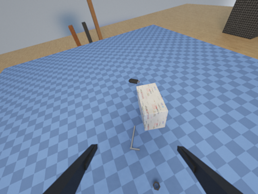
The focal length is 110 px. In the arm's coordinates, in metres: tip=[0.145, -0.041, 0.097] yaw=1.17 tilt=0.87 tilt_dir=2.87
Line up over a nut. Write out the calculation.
Nut: pixel (159, 185)
Where the gripper would land if lowered vertically: (143, 171)
Gap right in the image ≈ 0.029 m
Gap up in the image ≈ -0.023 m
Image right, in the arm's axes = (cos(yaw), sin(yaw)) = (cos(1.17), sin(1.17)) = (0.390, 0.921)
Image up, in the arm's axes = (-sin(yaw), cos(yaw)) = (-0.921, 0.390)
Move = gap right × image right + gap up × image up = 0.029 × (0.390, 0.921) + (-0.023) × (-0.921, 0.390) = (0.032, 0.018) m
Target = tip + move = (0.145, -0.041) + (0.032, 0.018) = (0.177, -0.023) m
Distance to move = √(0.032² + 0.018²) = 0.037 m
Already lined up (within 0.02 m)? 0.037 ≥ 0.02, so no
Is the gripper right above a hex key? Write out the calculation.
Hex key: pixel (132, 141)
Where the gripper would land if lowered vertically: (143, 171)
Gap right in the image ≈ -0.024 m
Gap up in the image ≈ 0.064 m
Image right, in the arm's axes = (cos(yaw), sin(yaw)) = (cos(1.17), sin(1.17)) = (0.390, 0.921)
Image up, in the arm's axes = (-sin(yaw), cos(yaw)) = (-0.921, 0.390)
Move = gap right × image right + gap up × image up = -0.024 × (0.390, 0.921) + 0.064 × (-0.921, 0.390) = (-0.068, 0.003) m
Target = tip + move = (0.145, -0.041) + (-0.068, 0.003) = (0.077, -0.038) m
Distance to move = √((-0.068)² + 0.003²) = 0.068 m
Lined up (within 0.02 m)? 0.068 ≥ 0.02, so no
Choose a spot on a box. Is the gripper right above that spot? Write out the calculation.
Box: pixel (151, 106)
Where the gripper would land if lowered vertically: (143, 171)
Gap right in the image ≈ 0.031 m
Gap up in the image ≈ 0.114 m
Image right, in the arm's axes = (cos(yaw), sin(yaw)) = (cos(1.17), sin(1.17)) = (0.390, 0.921)
Image up, in the arm's axes = (-sin(yaw), cos(yaw)) = (-0.921, 0.390)
Move = gap right × image right + gap up × image up = 0.031 × (0.390, 0.921) + 0.114 × (-0.921, 0.390) = (-0.093, 0.073) m
Target = tip + move = (0.145, -0.041) + (-0.093, 0.073) = (0.052, 0.032) m
Distance to move = √((-0.093)² + 0.073²) = 0.118 m
Lined up (within 0.02 m)? 0.118 ≥ 0.02, so no
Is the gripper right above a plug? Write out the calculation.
Plug: pixel (133, 81)
Where the gripper would land if lowered vertically: (143, 171)
Gap right in the image ≈ -0.015 m
Gap up in the image ≈ 0.302 m
Image right, in the arm's axes = (cos(yaw), sin(yaw)) = (cos(1.17), sin(1.17)) = (0.390, 0.921)
Image up, in the arm's axes = (-sin(yaw), cos(yaw)) = (-0.921, 0.390)
Move = gap right × image right + gap up × image up = -0.015 × (0.390, 0.921) + 0.302 × (-0.921, 0.390) = (-0.284, 0.104) m
Target = tip + move = (0.145, -0.041) + (-0.284, 0.104) = (-0.139, 0.063) m
Distance to move = √((-0.284)² + 0.104²) = 0.302 m
Lined up (within 0.02 m)? 0.302 ≥ 0.02, so no
